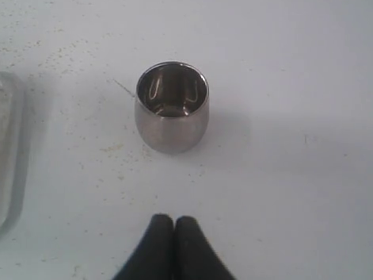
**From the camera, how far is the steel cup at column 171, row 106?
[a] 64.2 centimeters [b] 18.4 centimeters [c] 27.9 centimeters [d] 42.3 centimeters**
[d]

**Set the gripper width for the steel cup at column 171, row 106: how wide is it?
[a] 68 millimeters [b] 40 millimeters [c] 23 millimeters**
[a]

